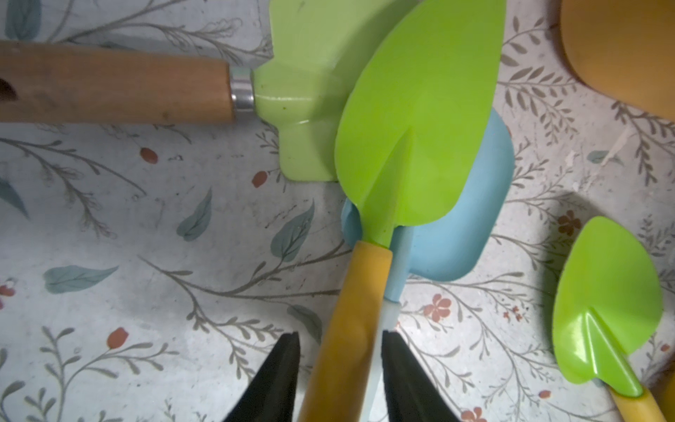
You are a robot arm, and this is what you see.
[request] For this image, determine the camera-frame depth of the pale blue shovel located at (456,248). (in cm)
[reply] 11.9 cm
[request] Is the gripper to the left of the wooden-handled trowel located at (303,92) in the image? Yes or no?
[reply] no
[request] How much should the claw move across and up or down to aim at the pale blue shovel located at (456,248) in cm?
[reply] 6.0 cm to the right; 1.9 cm up
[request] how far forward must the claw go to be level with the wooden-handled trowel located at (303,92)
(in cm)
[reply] 5.1 cm
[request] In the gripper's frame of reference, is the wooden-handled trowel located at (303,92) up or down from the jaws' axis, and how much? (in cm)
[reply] 8.5 cm up
